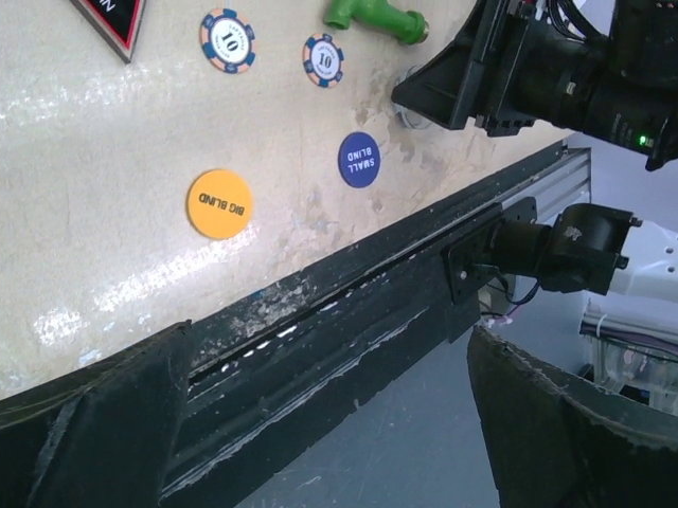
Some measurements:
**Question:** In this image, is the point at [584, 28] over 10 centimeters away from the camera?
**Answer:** yep

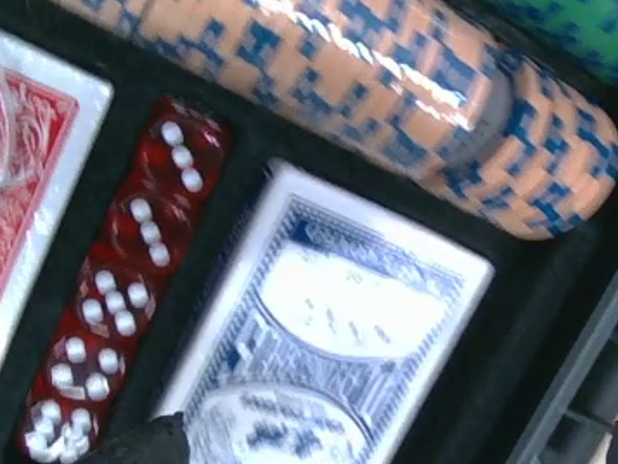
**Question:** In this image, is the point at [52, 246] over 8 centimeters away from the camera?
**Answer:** yep

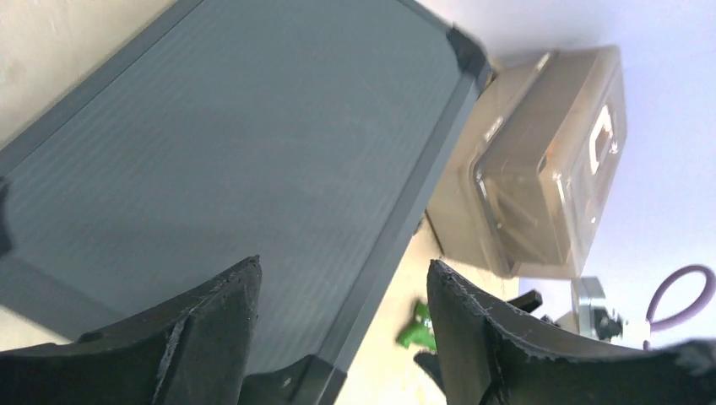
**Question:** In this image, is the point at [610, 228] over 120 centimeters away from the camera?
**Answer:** nope

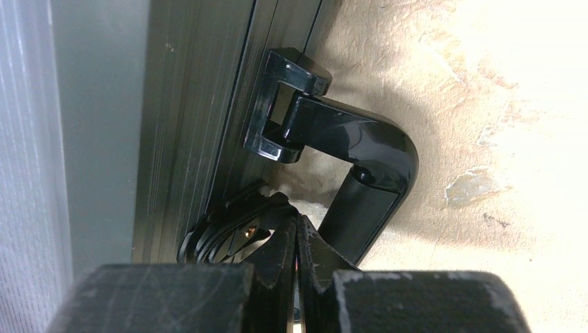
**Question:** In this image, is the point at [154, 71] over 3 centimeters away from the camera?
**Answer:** yep

